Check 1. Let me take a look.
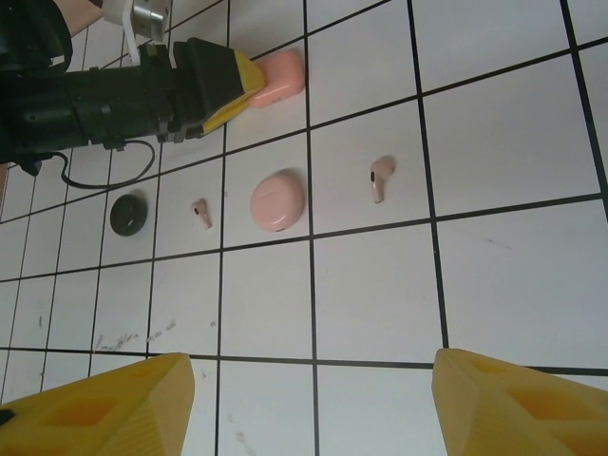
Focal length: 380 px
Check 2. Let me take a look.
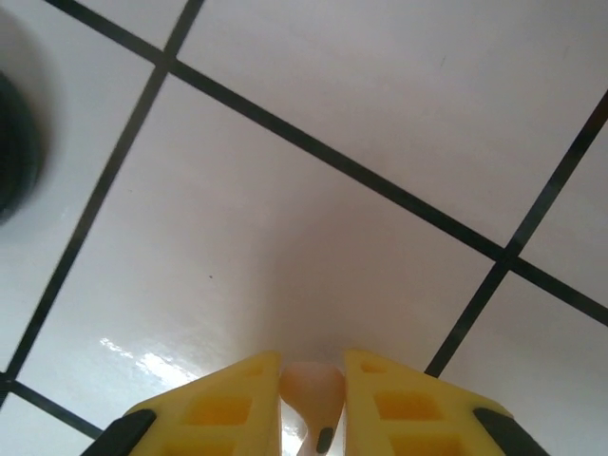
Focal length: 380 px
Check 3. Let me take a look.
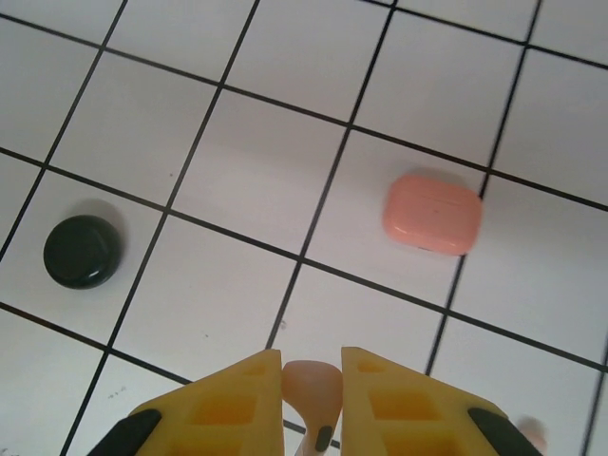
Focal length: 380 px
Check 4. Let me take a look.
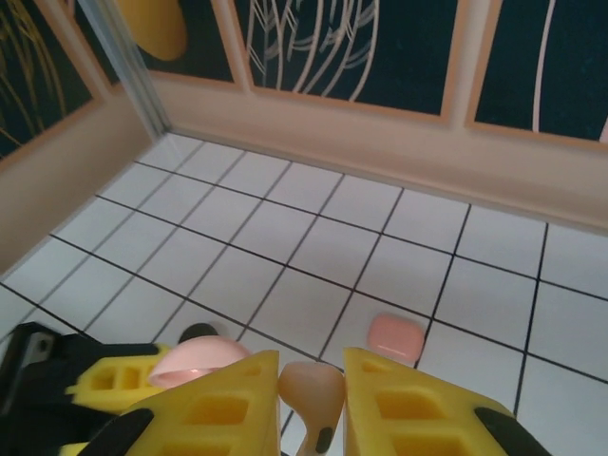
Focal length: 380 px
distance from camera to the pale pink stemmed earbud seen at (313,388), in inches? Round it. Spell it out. Three inches
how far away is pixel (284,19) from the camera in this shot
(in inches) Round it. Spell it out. Twenty inches
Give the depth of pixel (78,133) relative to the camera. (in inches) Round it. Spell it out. Twenty-seven inches
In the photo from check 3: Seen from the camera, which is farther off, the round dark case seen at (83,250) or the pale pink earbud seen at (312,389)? The round dark case
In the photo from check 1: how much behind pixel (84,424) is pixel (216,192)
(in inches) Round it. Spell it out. Thirteen inches
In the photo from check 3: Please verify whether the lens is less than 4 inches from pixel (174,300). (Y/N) N
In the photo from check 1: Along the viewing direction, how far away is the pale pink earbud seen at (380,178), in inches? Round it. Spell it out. Eleven inches
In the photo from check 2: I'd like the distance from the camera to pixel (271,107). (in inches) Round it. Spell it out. Four inches
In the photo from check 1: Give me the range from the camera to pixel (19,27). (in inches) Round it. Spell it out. Ten inches
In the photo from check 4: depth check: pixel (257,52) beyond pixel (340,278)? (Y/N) Y
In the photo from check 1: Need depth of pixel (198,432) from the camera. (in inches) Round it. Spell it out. Thirteen inches
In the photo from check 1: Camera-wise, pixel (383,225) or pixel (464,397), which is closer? Pixel (464,397)
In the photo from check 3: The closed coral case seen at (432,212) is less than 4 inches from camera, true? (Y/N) N
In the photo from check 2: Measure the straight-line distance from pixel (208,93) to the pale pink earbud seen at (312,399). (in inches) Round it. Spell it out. Three inches
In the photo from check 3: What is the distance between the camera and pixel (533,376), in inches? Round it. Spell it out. Nine inches
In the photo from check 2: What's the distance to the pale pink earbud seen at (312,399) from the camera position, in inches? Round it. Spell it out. Three inches
